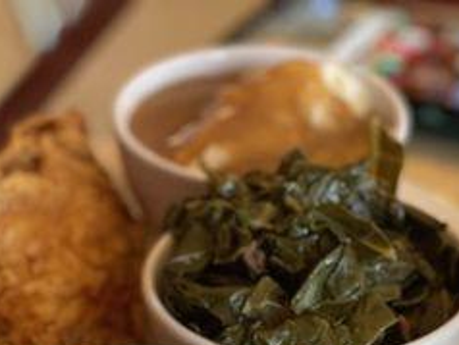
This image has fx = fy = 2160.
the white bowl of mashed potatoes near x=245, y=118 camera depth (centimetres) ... 73
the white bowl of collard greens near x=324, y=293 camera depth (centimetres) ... 62
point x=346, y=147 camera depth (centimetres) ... 72
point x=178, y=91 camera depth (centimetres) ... 78
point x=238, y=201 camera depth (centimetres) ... 66
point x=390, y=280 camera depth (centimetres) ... 63
